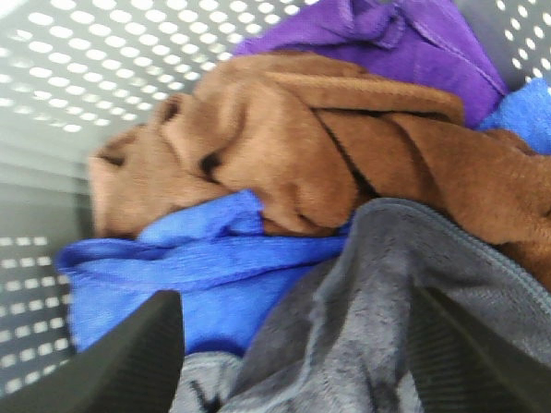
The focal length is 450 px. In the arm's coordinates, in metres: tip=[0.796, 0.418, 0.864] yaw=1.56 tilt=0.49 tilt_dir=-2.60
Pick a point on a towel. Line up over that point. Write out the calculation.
Towel: at (397, 268)
Where the gripper would land: (310, 307)
Offset right in the image ≈ 0.024 m
Offset up in the image ≈ 0.007 m
Image right, in the arm's axes = (cos(yaw), sin(yaw)) = (cos(1.56), sin(1.56)) = (0.011, 1.000)
Image up, in the arm's axes = (-sin(yaw), cos(yaw)) = (-1.000, 0.011)
Move = offset right × image right + offset up × image up = 0.024 × (0.011, 1.000) + 0.007 × (-1.000, 0.011) = (-0.007, 0.024) m
New position = tip + move = (0.796, 0.418) + (-0.007, 0.024) = (0.789, 0.442) m
Length of the move = √((-0.007)² + 0.024²) = 0.025 m
Lined up already (within 0.02 m)? 0.025 ≥ 0.02, so no
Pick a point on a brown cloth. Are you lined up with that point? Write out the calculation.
Brown cloth: at (305, 149)
Where the gripper would land: (310, 307)
Offset right in the image ≈ -0.012 m
Offset up in the image ≈ 0.056 m
Image right, in the arm's axes = (cos(yaw), sin(yaw)) = (cos(1.56), sin(1.56)) = (0.011, 1.000)
Image up, in the arm's axes = (-sin(yaw), cos(yaw)) = (-1.000, 0.011)
Move = offset right × image right + offset up × image up = -0.012 × (0.011, 1.000) + 0.056 × (-1.000, 0.011) = (-0.056, -0.011) m
New position = tip + move = (0.796, 0.418) + (-0.056, -0.011) = (0.740, 0.407) m
Length of the move = √((-0.056)² + (-0.011)²) = 0.057 m
Lined up (within 0.02 m)? 0.057 ≥ 0.02, so no
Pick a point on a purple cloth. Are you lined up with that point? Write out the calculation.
Purple cloth: at (415, 47)
Where the gripper would land: (310, 307)
Offset right in the image ≈ 0.032 m
Offset up in the image ≈ 0.113 m
Image right, in the arm's axes = (cos(yaw), sin(yaw)) = (cos(1.56), sin(1.56)) = (0.011, 1.000)
Image up, in the arm's axes = (-sin(yaw), cos(yaw)) = (-1.000, 0.011)
Move = offset right × image right + offset up × image up = 0.032 × (0.011, 1.000) + 0.113 × (-1.000, 0.011) = (-0.113, 0.033) m
New position = tip + move = (0.796, 0.418) + (-0.113, 0.033) = (0.683, 0.451) m
Length of the move = √((-0.113)² + 0.033²) = 0.118 m
Lined up (within 0.02 m)? 0.118 ≥ 0.02, so no
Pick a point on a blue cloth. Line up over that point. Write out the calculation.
Blue cloth: at (185, 268)
Where the gripper would land: (310, 307)
Offset right in the image ≈ -0.061 m
Offset up in the image ≈ 0.006 m
Image right, in the arm's axes = (cos(yaw), sin(yaw)) = (cos(1.56), sin(1.56)) = (0.011, 1.000)
Image up, in the arm's axes = (-sin(yaw), cos(yaw)) = (-1.000, 0.011)
Move = offset right × image right + offset up × image up = -0.061 × (0.011, 1.000) + 0.006 × (-1.000, 0.011) = (-0.007, -0.061) m
New position = tip + move = (0.796, 0.418) + (-0.007, -0.061) = (0.789, 0.357) m
Length of the move = √((-0.007)² + (-0.061)²) = 0.061 m
Lined up already (within 0.02 m)? 0.061 ≥ 0.02, so no
